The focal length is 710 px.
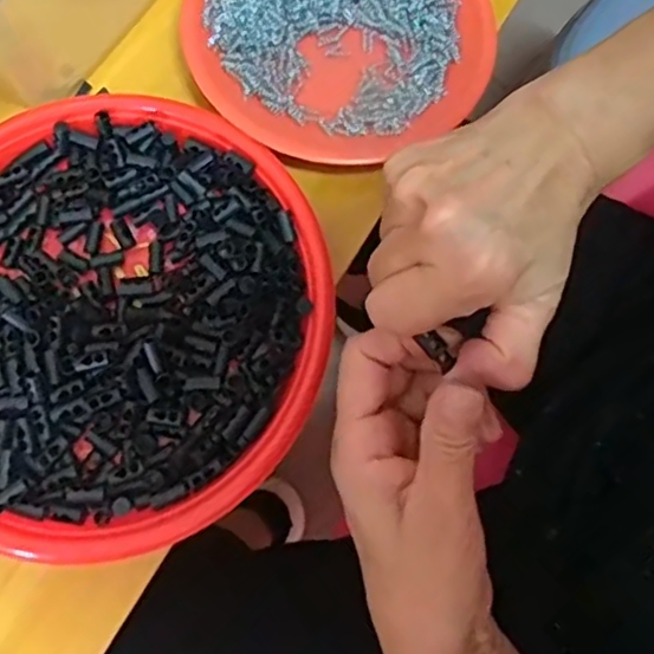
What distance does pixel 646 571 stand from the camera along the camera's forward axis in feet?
1.18

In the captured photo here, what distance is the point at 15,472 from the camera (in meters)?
0.37

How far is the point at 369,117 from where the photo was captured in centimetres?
42.5

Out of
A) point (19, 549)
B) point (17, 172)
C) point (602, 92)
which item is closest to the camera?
point (602, 92)

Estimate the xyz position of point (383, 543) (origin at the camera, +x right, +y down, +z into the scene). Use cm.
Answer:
(2.1, 7.7, 28.9)

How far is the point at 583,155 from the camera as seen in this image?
27.9cm

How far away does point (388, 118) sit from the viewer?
0.42 meters

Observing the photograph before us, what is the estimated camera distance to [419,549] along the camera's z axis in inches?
11.19

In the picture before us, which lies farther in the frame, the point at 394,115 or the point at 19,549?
the point at 394,115

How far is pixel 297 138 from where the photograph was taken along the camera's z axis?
41.4cm

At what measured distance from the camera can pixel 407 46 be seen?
0.44 meters

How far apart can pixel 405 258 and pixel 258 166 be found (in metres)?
0.16

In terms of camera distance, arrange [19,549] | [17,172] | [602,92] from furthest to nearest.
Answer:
[17,172]
[19,549]
[602,92]

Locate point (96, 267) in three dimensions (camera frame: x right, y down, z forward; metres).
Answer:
(-0.129, -0.036, 0.393)

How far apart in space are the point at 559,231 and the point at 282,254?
16.8 cm

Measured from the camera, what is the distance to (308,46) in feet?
1.43

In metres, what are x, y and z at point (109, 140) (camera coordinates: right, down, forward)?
(-0.129, -0.112, 0.401)

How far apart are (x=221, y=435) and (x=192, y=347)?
4.9cm

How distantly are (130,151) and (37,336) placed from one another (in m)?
0.12

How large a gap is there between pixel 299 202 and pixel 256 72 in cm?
9.9

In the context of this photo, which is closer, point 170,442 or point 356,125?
point 170,442

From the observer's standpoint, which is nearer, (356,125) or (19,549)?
(19,549)

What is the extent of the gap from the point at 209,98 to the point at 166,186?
5.9 centimetres
